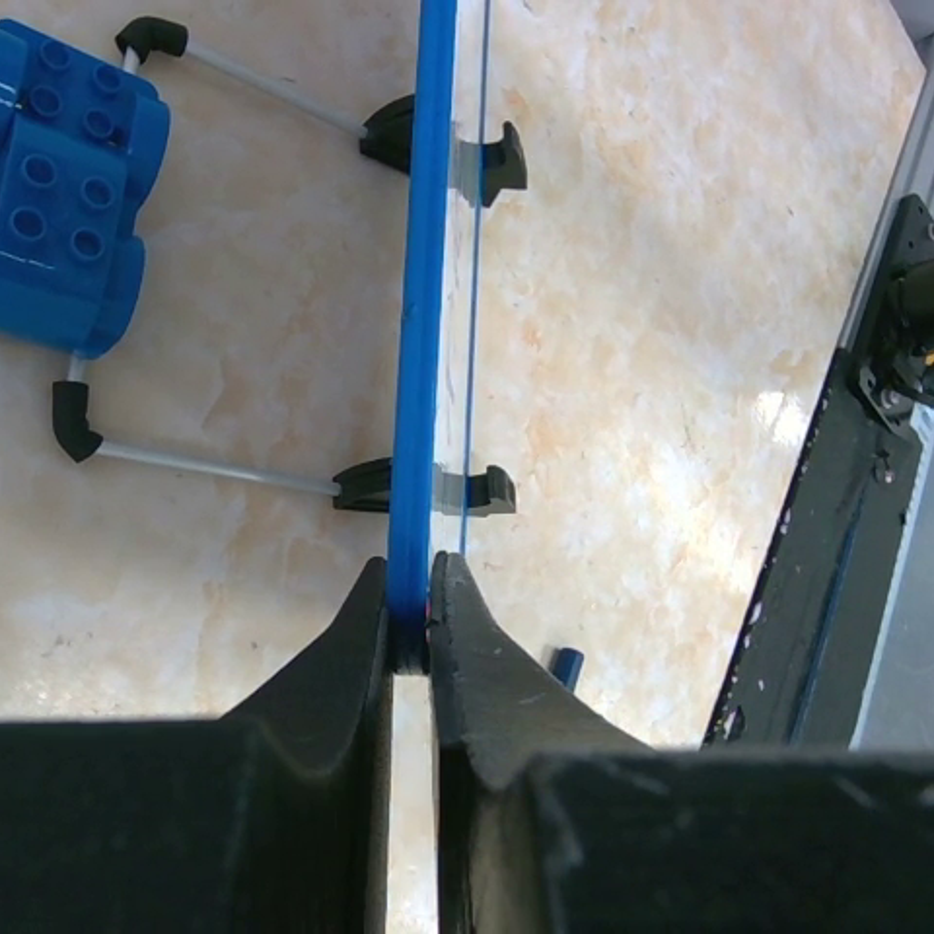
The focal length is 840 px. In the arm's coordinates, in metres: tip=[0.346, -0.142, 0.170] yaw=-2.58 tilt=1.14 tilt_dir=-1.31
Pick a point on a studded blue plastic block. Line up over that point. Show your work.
Studded blue plastic block: at (65, 121)
Where the gripper would land: (159, 595)
Error right in the picture ≈ -0.047 m
Error up in the picture ≈ 0.144 m
Picture right, in the arm's axes = (cos(yaw), sin(yaw)) = (cos(-2.58), sin(-2.58)) = (-0.846, -0.533)
Picture up, in the arm's axes = (-sin(yaw), cos(yaw)) = (0.533, -0.846)
Move = error right × picture right + error up × picture up = -0.047 × (-0.846, -0.533) + 0.144 × (0.533, -0.846) = (0.117, -0.097) m
Goal = tip + move = (0.346, -0.142) + (0.117, -0.097) = (0.463, -0.239) m
Length of the move = √(0.117² + (-0.097)²) = 0.152 m
Already lined up (within 0.02 m)? 0.152 ≥ 0.02, so no
